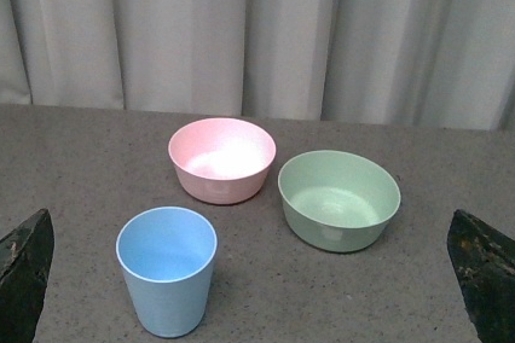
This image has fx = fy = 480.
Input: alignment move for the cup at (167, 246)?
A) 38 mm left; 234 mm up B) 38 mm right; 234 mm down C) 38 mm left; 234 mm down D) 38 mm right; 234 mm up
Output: C
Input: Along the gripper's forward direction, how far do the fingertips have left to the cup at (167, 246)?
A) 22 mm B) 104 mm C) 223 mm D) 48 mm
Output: C
